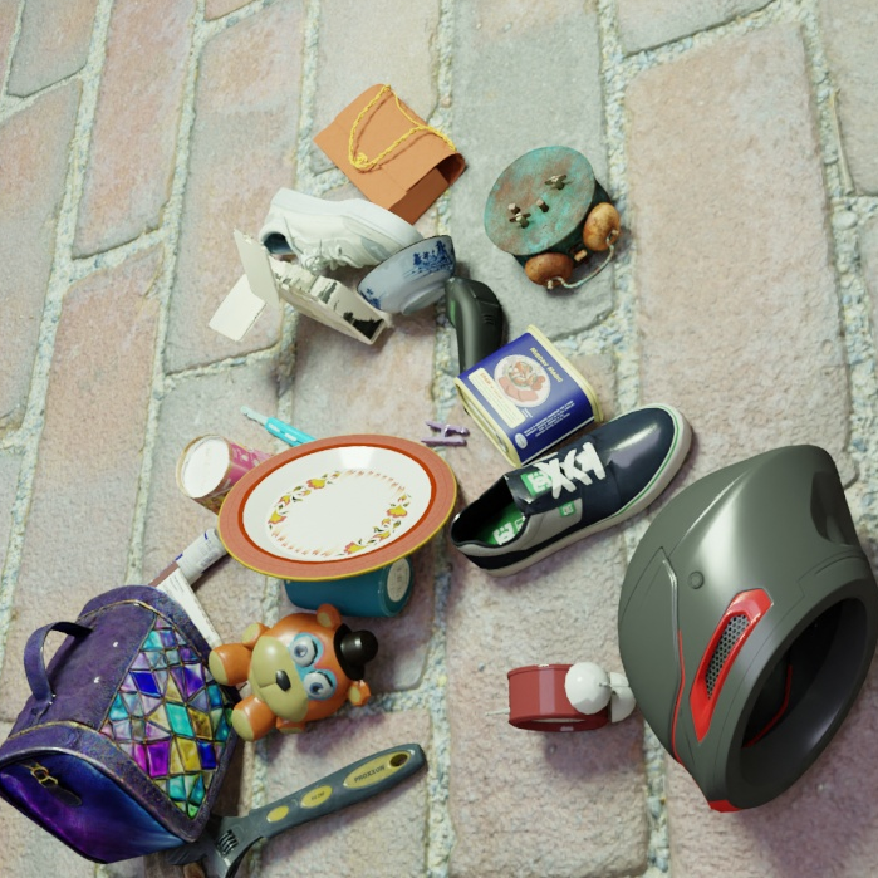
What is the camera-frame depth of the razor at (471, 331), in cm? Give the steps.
Edges: (448, 278), (466, 371)
Physical size across the view: about 9.5 cm
Apparent size = sqrt((466 - 448)^2 + (371 - 278)^2) = 95 px
Focal length: about 1150 px
Depth = focal length * physical size / apparent size = 1150 * 9.5 / 95 = 115.0 cm
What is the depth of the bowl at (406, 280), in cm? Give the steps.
Edges: (358, 293), (453, 245)
Physical size across the view: about 11.0 cm
Apparent size = sqrt((453 - 358)^2 + (293 - 245)^2) = 106 px
Depth = focal length * physical size / apparent size = 1150 * 11.0 / 106 = 119.3 cm
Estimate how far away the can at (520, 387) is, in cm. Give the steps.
Edges: (496, 350), (560, 443)
Physical size across the view: about 10.5 cm
Apparent size = sqrt((560 - 496)^2 + (443 - 350)^2) = 113 px
Depth = focal length * physical size / apparent size = 1150 * 10.5 / 113 = 106.9 cm
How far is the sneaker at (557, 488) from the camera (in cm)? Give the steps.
Edges: (458, 551), (693, 432)
Physical size across the view: about 23.3 cm
Apparent size = sqrt((693 - 458)^2 + (551 - 432)^2) = 263 px
Depth = focal length * physical size / apparent size = 1150 * 23.3 / 263 = 101.9 cm
